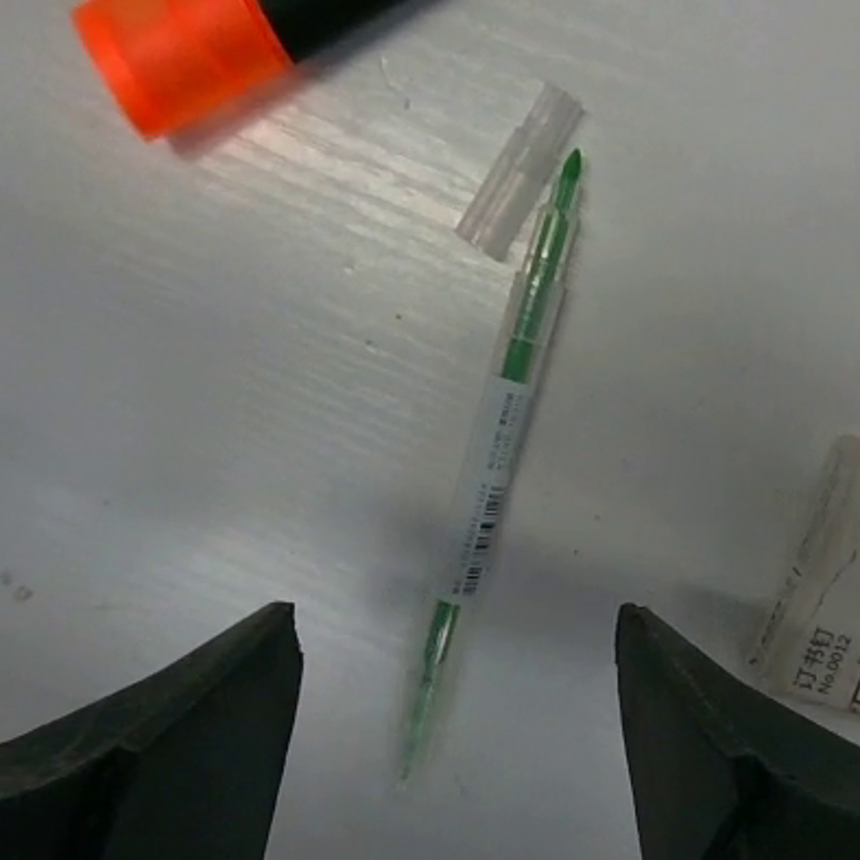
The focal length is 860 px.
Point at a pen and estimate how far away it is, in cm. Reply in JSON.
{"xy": [535, 304], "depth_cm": 17.2}
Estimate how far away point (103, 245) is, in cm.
17.7
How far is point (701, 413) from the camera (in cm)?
17.5
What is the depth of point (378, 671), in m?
0.194
